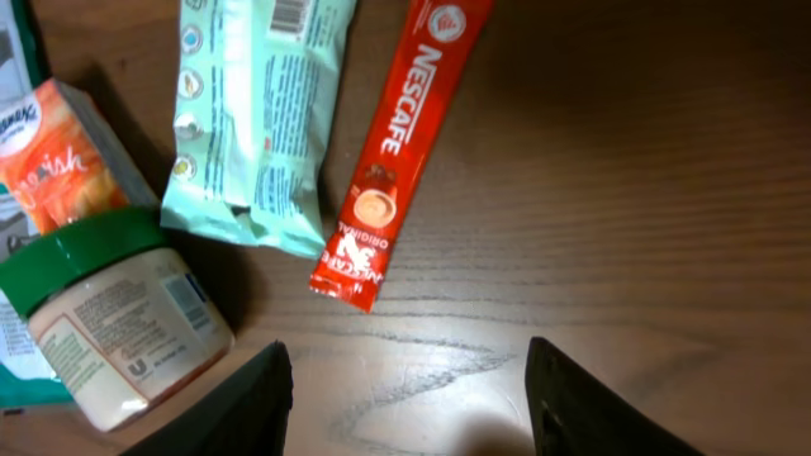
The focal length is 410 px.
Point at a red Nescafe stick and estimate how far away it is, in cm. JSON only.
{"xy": [399, 151], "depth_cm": 18.0}
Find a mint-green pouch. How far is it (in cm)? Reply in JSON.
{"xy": [254, 114], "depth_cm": 17.7}
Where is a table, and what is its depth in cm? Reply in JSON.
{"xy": [659, 190], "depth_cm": 17.1}
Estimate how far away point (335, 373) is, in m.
0.22
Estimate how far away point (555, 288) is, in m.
0.19
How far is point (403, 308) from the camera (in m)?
0.20
